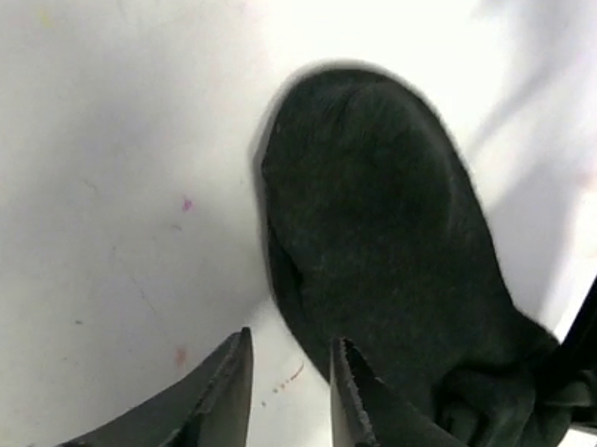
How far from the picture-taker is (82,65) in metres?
0.14

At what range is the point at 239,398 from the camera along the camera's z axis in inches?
4.75

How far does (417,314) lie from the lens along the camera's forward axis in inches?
8.24

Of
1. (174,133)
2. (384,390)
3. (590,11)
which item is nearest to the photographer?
(384,390)

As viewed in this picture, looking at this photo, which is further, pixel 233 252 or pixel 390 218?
pixel 390 218

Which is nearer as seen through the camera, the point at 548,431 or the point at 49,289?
the point at 49,289

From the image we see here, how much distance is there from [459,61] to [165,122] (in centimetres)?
12.0

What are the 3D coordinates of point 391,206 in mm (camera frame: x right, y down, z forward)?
(31, -5, 195)

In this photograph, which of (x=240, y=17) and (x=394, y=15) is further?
(x=394, y=15)

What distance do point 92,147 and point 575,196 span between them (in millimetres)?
235

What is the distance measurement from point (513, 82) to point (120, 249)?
6.85 inches

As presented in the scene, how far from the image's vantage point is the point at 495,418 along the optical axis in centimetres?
20.9

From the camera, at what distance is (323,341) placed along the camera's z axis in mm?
186

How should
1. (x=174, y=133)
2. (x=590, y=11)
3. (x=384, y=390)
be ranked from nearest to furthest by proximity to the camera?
(x=384, y=390) < (x=174, y=133) < (x=590, y=11)

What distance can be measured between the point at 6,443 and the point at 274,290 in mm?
81

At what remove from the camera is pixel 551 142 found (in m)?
0.26

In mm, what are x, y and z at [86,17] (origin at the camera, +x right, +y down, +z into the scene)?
(-47, -46, 136)

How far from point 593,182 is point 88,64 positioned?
25.2 centimetres

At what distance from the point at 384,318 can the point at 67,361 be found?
0.10 metres

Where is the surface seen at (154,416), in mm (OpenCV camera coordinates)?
(-22, 30, 89)

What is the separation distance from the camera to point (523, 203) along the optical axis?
0.26 meters

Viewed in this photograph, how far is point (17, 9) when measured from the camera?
127mm

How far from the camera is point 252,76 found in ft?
0.54
